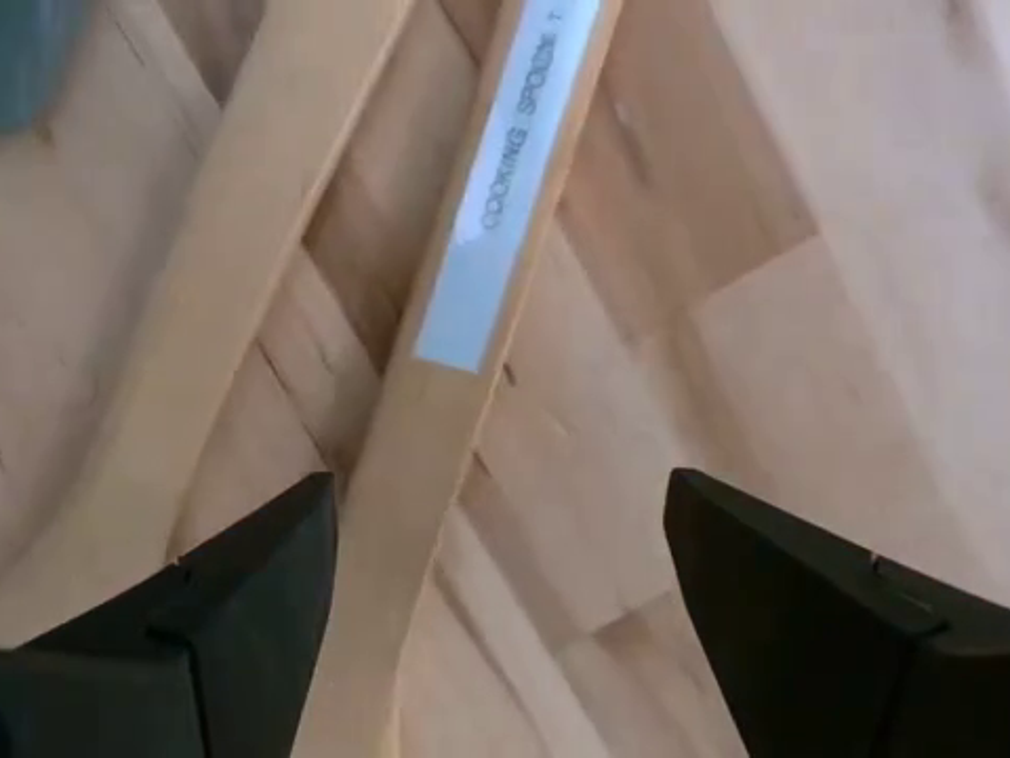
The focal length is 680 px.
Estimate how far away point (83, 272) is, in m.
0.13
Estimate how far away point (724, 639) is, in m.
0.09
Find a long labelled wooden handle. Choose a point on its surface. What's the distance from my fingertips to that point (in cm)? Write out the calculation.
Where the fingertips would meet: pixel (516, 492), depth: about 10.9 cm
Long labelled wooden handle: pixel (468, 316), depth: about 12.6 cm
Ahead = object depth - fingertip depth = 12.6 - 10.9 = 1.7 cm
Right of the fingertips: about -0.7 cm
Down from the fingertips: about -2.9 cm
Total distance = sqrt(ahead^2 + right^2 + down^2) = sqrt(1.7^2 + (-0.7)^2 + (-2.9)^2) = 3.4 cm
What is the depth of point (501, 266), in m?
0.12
